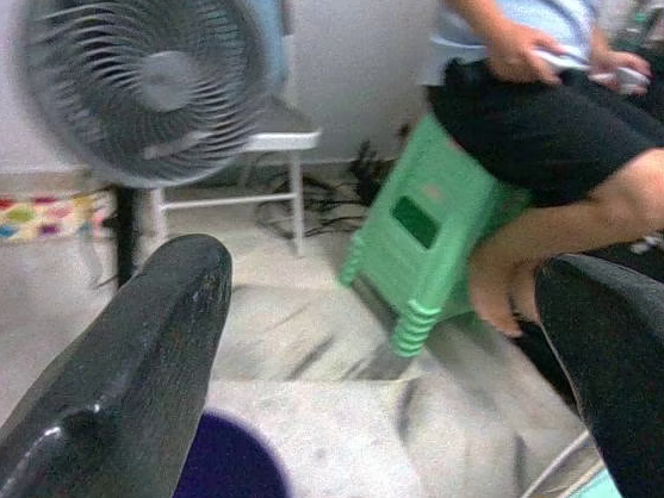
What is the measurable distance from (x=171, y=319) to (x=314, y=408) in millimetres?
1019

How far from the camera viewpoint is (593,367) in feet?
0.266

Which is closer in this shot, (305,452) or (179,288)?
(179,288)

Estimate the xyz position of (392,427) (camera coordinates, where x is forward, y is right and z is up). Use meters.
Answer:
(1.056, 0.132, -0.386)

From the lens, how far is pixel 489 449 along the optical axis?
108.1cm

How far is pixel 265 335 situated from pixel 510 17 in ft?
2.825

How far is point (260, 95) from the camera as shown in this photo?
583mm

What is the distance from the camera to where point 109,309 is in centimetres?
7.2

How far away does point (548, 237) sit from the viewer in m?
0.922

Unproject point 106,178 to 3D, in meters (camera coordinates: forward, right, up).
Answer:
(0.544, -0.248, 0.078)

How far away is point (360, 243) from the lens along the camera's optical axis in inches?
51.41

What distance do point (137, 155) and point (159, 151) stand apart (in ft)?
0.076

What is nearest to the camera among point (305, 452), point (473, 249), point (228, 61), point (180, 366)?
point (180, 366)

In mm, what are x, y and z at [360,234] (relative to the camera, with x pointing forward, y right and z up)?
(1305, 77, 40)

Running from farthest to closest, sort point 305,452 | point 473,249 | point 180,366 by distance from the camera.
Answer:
point 473,249 → point 305,452 → point 180,366

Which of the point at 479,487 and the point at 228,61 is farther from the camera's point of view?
the point at 479,487

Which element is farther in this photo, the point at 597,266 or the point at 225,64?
the point at 225,64

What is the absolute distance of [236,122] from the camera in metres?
0.582

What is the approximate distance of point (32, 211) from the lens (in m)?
1.269

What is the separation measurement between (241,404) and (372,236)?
526mm

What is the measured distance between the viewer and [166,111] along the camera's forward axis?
1.752 feet

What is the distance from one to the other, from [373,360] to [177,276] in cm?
114.9

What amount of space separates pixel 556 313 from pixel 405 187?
1.114 m
